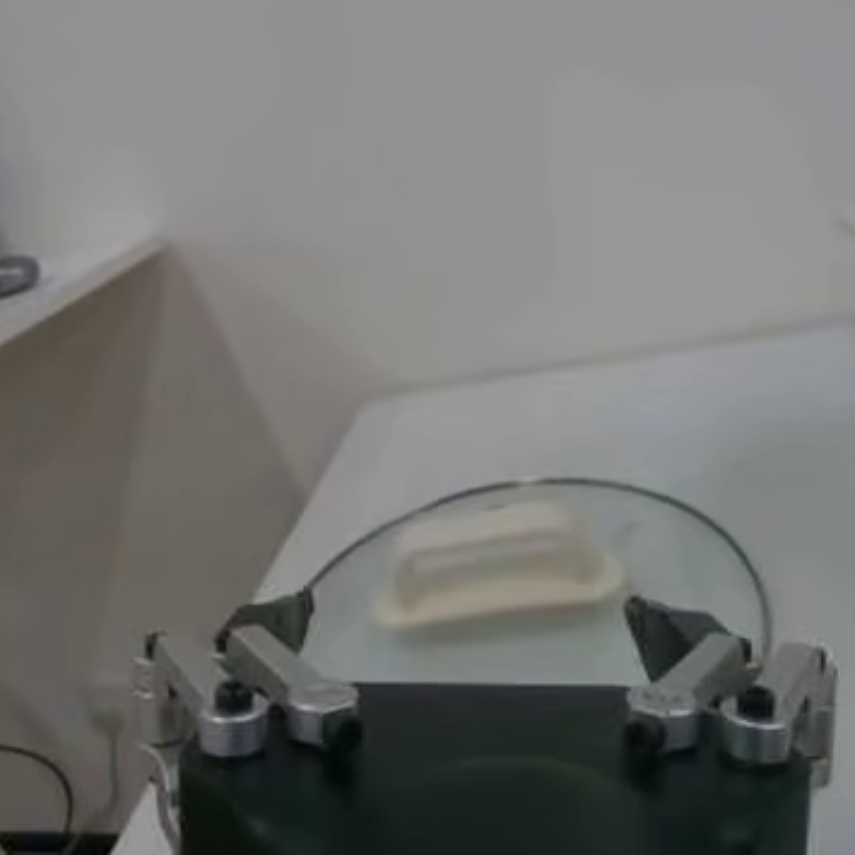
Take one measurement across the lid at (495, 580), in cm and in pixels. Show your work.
True span ≈ 27.2 cm
Edge pixels: (320, 578), (760, 584)
Span in pixels = √((760 − 320)² + (584 − 578)²) = 440 px
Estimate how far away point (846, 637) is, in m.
0.38
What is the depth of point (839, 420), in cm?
54.8
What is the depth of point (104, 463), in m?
0.91
